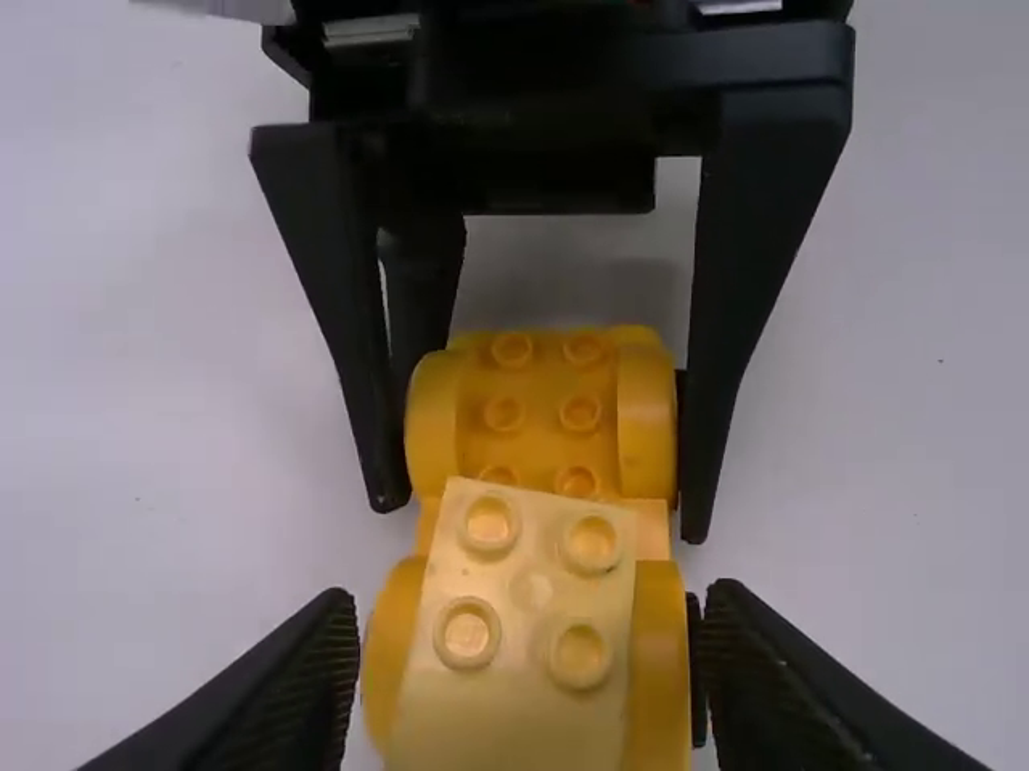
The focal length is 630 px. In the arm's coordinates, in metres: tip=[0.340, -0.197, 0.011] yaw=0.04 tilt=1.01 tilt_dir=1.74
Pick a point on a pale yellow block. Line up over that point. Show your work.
Pale yellow block: at (520, 619)
Spot straight below the gripper: (531, 619)
Gap right in the image ≈ 0.000 m
Gap up in the image ≈ -0.001 m
Image right, in the arm's axes = (cos(yaw), sin(yaw)) = (cos(0.04), sin(0.04)) = (0.999, 0.040)
Image up, in the arm's axes = (-sin(yaw), cos(yaw)) = (-0.040, 0.999)
Move = gap right × image right + gap up × image up = 0.000 × (0.999, 0.040) + (-0.001) × (-0.040, 0.999) = (0.000, -0.001) m
Goal = tip + move = (0.340, -0.197) + (0.000, -0.001) = (0.340, -0.198) m
Distance to move = √(0.000² + (-0.001)²) = 0.001 m
Lined up to begin with (within 0.02 m)? 0.001 < 0.02, so yes
